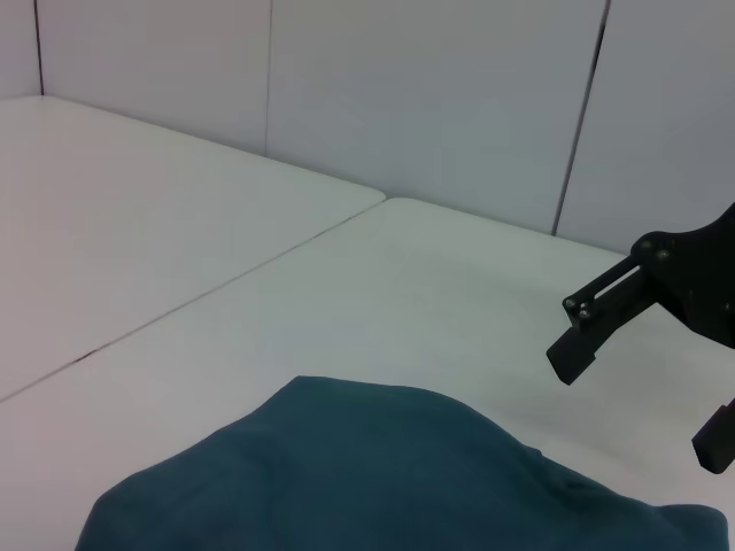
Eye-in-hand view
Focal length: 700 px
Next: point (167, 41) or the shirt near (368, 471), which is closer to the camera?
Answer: the shirt near (368, 471)
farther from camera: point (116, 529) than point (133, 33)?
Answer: no
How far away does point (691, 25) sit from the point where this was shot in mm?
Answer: 658 millimeters
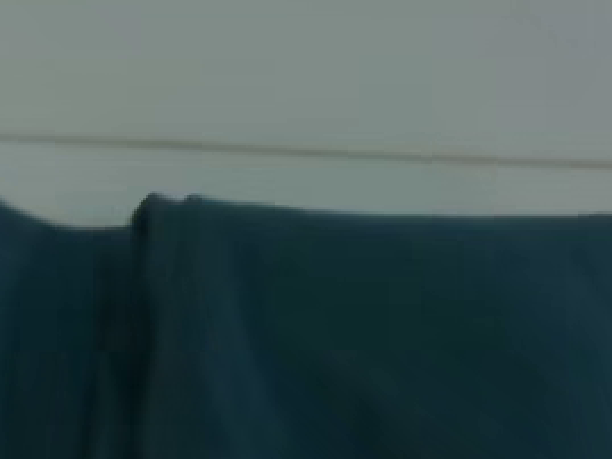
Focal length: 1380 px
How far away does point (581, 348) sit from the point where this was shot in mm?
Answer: 324 millimeters
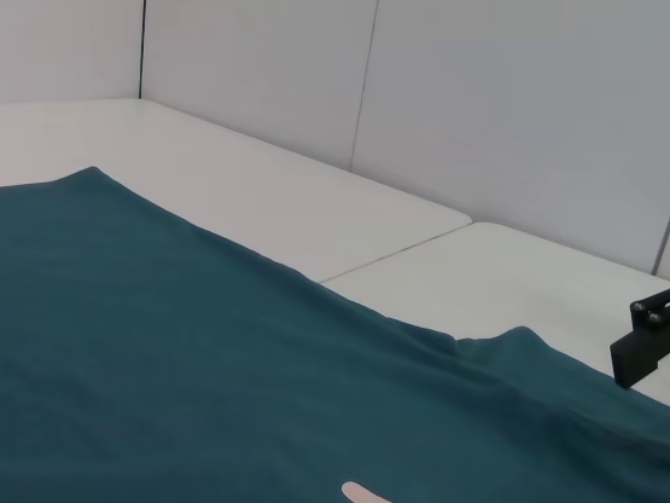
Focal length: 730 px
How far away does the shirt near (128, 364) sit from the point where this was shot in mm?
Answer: 439 millimeters
